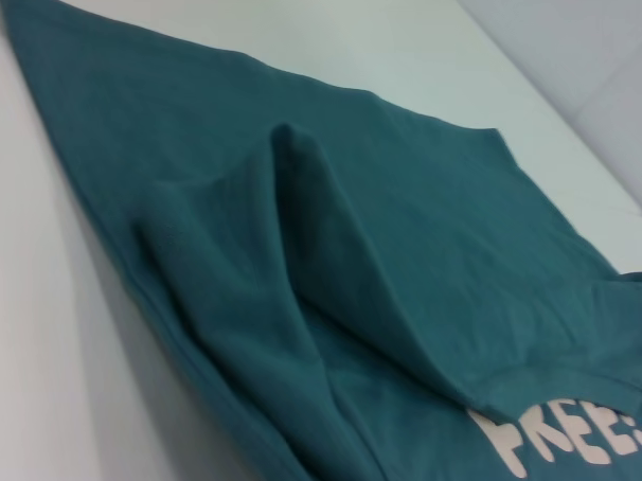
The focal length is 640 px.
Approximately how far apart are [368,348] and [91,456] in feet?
0.486

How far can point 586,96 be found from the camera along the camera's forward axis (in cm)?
98.6

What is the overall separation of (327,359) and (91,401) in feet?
0.363

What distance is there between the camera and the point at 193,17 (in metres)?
0.501

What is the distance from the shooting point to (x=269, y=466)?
0.802ft

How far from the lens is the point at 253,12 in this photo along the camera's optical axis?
0.580 meters

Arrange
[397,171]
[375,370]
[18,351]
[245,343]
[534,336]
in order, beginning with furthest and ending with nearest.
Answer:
[397,171] → [534,336] → [375,370] → [245,343] → [18,351]

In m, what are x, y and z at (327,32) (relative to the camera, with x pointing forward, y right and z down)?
(0.661, 0.007, -0.212)

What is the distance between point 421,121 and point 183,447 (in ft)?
1.460

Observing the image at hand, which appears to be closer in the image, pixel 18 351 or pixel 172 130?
pixel 18 351

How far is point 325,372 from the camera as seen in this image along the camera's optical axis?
0.952 ft

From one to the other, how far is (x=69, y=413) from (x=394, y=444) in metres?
0.140

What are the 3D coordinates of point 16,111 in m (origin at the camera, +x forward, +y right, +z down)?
(0.314, -0.147, -0.062)

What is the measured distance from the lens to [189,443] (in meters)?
0.243

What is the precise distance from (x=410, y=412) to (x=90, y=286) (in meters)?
0.159

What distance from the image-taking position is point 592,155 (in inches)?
37.72

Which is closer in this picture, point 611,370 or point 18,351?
point 18,351

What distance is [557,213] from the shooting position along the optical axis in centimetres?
65.1

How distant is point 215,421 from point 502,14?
3.350 ft

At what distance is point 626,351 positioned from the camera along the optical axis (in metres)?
0.498

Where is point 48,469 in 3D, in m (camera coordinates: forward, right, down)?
(0.207, -0.087, 0.074)

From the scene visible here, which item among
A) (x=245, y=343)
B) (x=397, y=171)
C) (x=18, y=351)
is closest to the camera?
(x=18, y=351)

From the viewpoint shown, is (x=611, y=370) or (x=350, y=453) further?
(x=611, y=370)
